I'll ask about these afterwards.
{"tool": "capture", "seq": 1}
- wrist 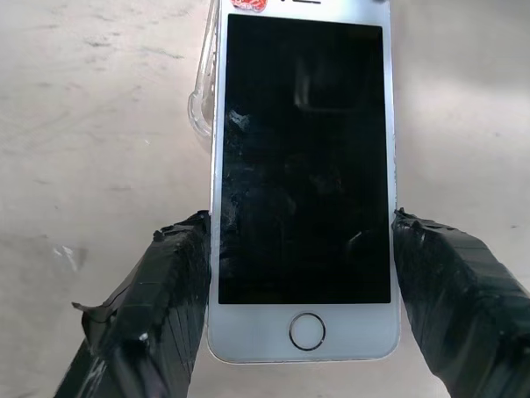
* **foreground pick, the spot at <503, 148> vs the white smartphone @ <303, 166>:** white smartphone @ <303, 166>
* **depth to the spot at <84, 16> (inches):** 4
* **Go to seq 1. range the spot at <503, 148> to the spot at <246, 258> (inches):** 4
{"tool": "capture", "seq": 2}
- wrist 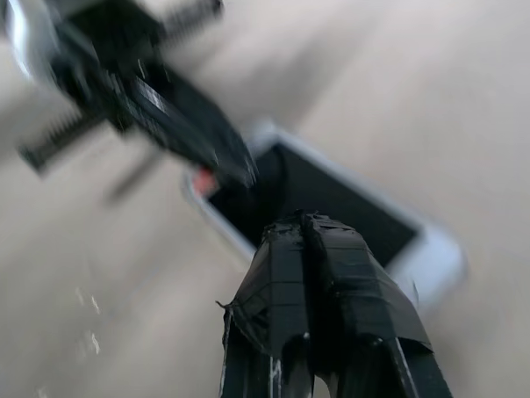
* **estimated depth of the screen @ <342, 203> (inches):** 6
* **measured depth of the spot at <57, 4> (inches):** 5
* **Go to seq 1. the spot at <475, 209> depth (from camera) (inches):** 5
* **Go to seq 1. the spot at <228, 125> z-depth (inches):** 4
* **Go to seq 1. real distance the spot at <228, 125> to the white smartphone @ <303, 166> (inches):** 1
